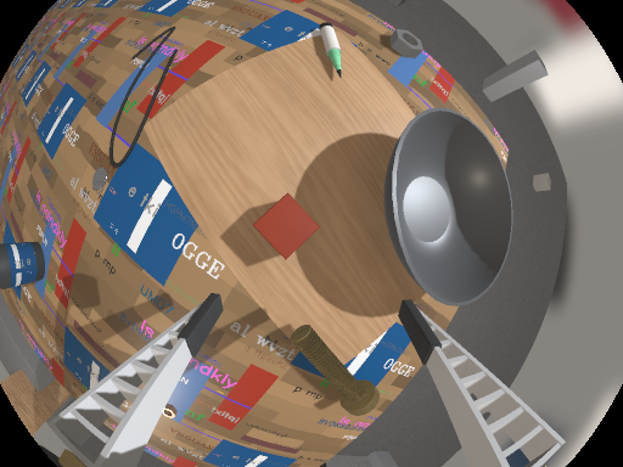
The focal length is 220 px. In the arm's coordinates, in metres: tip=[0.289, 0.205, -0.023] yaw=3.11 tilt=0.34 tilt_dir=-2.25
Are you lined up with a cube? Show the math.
Cube: pixel (286, 225)
Where the gripper would land: (294, 278)
Offset right in the image ≈ -0.009 m
Offset up in the image ≈ 0.043 m
Image right, in the arm's axes = (cos(yaw), sin(yaw)) = (cos(3.11), sin(3.11)) = (-1.000, 0.032)
Image up, in the arm's axes = (-sin(yaw), cos(yaw)) = (-0.032, -1.000)
Move = offset right × image right + offset up × image up = -0.009 × (-1.000, 0.032) + 0.043 × (-0.032, -1.000) = (0.008, -0.043) m
New position = tip + move = (0.289, 0.205) + (0.008, -0.043) = (0.297, 0.162) m
Length of the move = √(0.008² + (-0.043)²) = 0.044 m
Lined up (within 0.02 m)? 0.044 ≥ 0.02, so no
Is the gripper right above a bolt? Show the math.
Bolt: pixel (336, 372)
Where the gripper would land: (294, 278)
Offset right in the image ≈ 0.032 m
Offset up in the image ≈ -0.077 m
Image right, in the arm's axes = (cos(yaw), sin(yaw)) = (cos(3.11), sin(3.11)) = (-1.000, 0.032)
Image up, in the arm's axes = (-sin(yaw), cos(yaw)) = (-0.032, -1.000)
Move = offset right × image right + offset up × image up = 0.032 × (-1.000, 0.032) + (-0.077) × (-0.032, -1.000) = (-0.030, 0.078) m
New position = tip + move = (0.289, 0.205) + (-0.030, 0.078) = (0.259, 0.283) m
Length of the move = √((-0.030)² + 0.078²) = 0.084 m
Lined up (within 0.02 m)? 0.084 ≥ 0.02, so no
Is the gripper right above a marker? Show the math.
Marker: pixel (331, 45)
Where the gripper would land: (294, 278)
Offset right in the image ≈ 0.026 m
Offset up in the image ≈ 0.229 m
Image right, in the arm's axes = (cos(yaw), sin(yaw)) = (cos(3.11), sin(3.11)) = (-1.000, 0.032)
Image up, in the arm's axes = (-sin(yaw), cos(yaw)) = (-0.032, -1.000)
Move = offset right × image right + offset up × image up = 0.026 × (-1.000, 0.032) + 0.229 × (-0.032, -1.000) = (-0.033, -0.228) m
New position = tip + move = (0.289, 0.205) + (-0.033, -0.228) = (0.256, -0.023) m
Length of the move = √((-0.033)² + (-0.228)²) = 0.230 m
Lined up (within 0.02 m)? 0.230 ≥ 0.02, so no
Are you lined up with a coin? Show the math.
Coin: pixel (100, 178)
Where the gripper would land: (294, 278)
Offset right in the image ≈ -0.195 m
Offset up in the image ≈ 0.085 m
Image right, in the arm's axes = (cos(yaw), sin(yaw)) = (cos(3.11), sin(3.11)) = (-1.000, 0.032)
Image up, in the arm's axes = (-sin(yaw), cos(yaw)) = (-0.032, -1.000)
Move = offset right × image right + offset up × image up = -0.195 × (-1.000, 0.032) + 0.085 × (-0.032, -1.000) = (0.192, -0.091) m
New position = tip + move = (0.289, 0.205) + (0.192, -0.091) = (0.481, 0.114) m
Length of the move = √(0.192² + (-0.091)²) = 0.212 m
Lined up (within 0.02 m)? 0.212 ≥ 0.02, so no
